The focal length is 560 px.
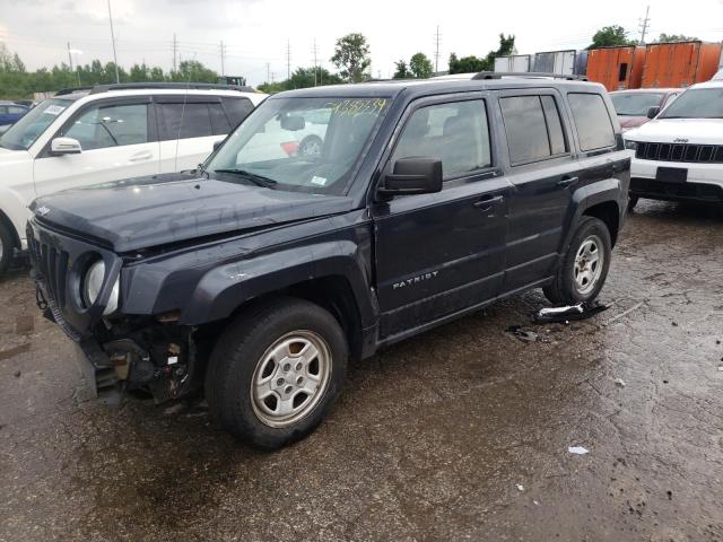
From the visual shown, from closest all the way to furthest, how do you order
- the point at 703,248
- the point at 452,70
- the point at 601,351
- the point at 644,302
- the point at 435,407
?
1. the point at 435,407
2. the point at 601,351
3. the point at 644,302
4. the point at 703,248
5. the point at 452,70

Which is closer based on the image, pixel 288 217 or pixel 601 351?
pixel 288 217

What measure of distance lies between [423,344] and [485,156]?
1498 mm

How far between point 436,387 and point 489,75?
7.38ft

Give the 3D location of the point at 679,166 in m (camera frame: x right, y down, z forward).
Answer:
(4.39, -1.44, 7.71)

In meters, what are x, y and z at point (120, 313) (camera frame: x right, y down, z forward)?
(-1.05, 0.18, 2.43)

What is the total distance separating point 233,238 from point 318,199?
57 cm

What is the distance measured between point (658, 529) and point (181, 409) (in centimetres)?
263

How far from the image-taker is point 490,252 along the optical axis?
3.89 metres

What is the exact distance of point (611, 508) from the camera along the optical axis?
8.50 ft

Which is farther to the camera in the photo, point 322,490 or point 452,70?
point 452,70

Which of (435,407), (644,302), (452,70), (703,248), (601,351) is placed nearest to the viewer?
(435,407)

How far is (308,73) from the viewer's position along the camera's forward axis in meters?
64.3

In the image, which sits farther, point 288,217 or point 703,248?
point 703,248

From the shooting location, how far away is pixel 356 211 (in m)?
3.09

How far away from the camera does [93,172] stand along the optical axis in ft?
19.7

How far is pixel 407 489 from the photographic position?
8.97 feet

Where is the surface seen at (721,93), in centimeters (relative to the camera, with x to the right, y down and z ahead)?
(573, -283, 889)

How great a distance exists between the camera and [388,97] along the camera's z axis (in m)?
3.42

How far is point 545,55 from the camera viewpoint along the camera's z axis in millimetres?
23672

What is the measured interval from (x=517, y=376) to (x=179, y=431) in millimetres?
2227

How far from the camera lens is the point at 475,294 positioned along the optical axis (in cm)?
392

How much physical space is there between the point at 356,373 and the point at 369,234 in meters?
1.20
